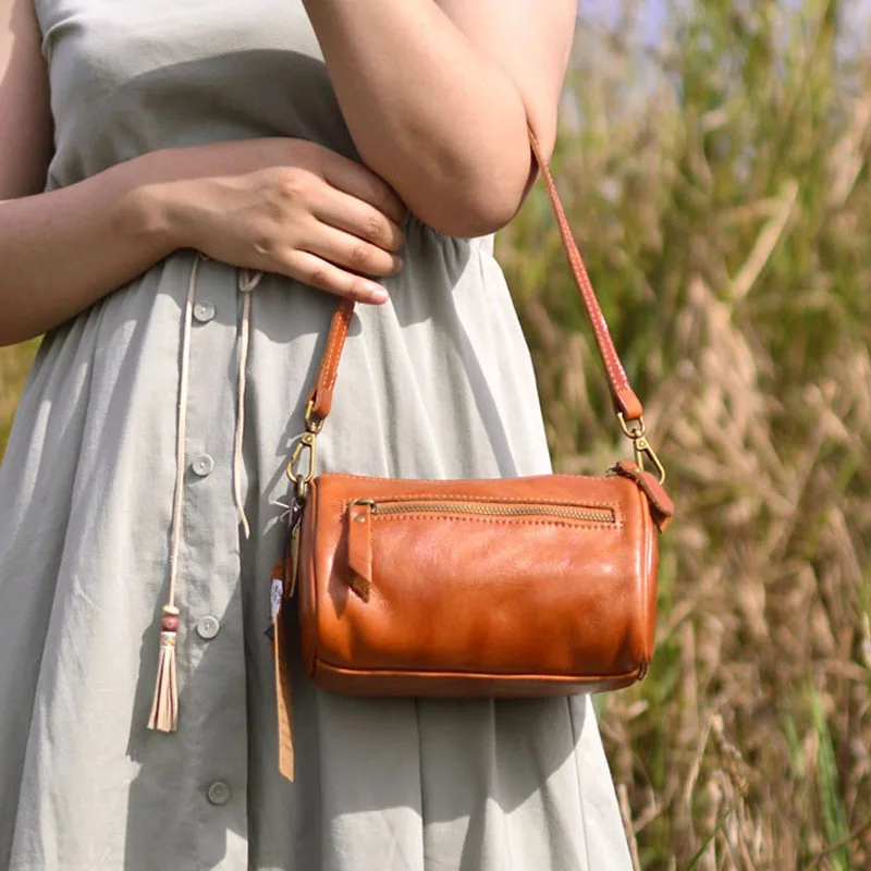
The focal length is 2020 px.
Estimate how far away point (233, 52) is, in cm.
118.5
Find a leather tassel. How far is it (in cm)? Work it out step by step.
Pixel: (167, 676)
Opposite edges: (163, 731), (170, 605)
Size in the image = sqrt((170 - 163)**2 + (731 - 605)**2) = 126 px
Physical size ~ 7.0 cm
Distance from the camera = focal length * physical size / size in the image = 2020 * 7.0 / 126 = 112.2 cm
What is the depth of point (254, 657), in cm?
115.5
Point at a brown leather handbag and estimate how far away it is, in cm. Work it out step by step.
Pixel: (473, 563)
Opposite edges: (277, 615), (673, 506)
Size in the image = sqrt((673 - 277)**2 + (615 - 506)**2) = 411 px
Physical size ~ 22.2 cm
Distance from the camera = focal length * physical size / size in the image = 2020 * 22.2 / 411 = 109.1 cm
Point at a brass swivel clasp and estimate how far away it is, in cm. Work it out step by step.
Pixel: (302, 446)
Opposite edges: (297, 499), (314, 403)
Size in the image = sqrt((314 - 297)**2 + (499 - 403)**2) = 97 px
Physical size ~ 5.5 cm
Distance from the camera = focal length * physical size / size in the image = 2020 * 5.5 / 97 = 114.5 cm
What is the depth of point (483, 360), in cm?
122.1
